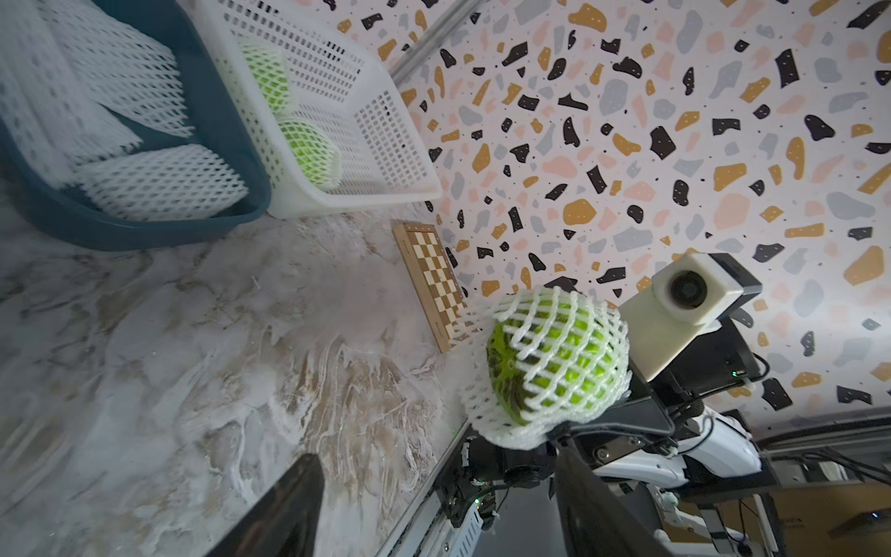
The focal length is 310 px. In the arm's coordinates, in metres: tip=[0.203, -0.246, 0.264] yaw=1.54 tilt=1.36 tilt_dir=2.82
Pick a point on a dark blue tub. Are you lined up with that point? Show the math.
Dark blue tub: at (72, 207)
Going straight down, the gripper lands at: (141, 536)
Gap right in the image ≈ -0.132 m
Gap up in the image ≈ 0.134 m
Image right, in the arm's axes = (cos(yaw), sin(yaw)) = (cos(1.54), sin(1.54)) = (0.031, 1.000)
Image up, in the arm's axes = (-sin(yaw), cos(yaw)) = (-1.000, 0.031)
Move = gap right × image right + gap up × image up = -0.132 × (0.031, 1.000) + 0.134 × (-1.000, 0.031) = (-0.138, -0.128) m
New position = tip + move = (0.203, -0.246) + (-0.138, -0.128) = (0.065, -0.374) m
Distance to move = √((-0.138)² + (-0.128)²) = 0.188 m
Lined up (within 0.02 m)? 0.188 ≥ 0.02, so no
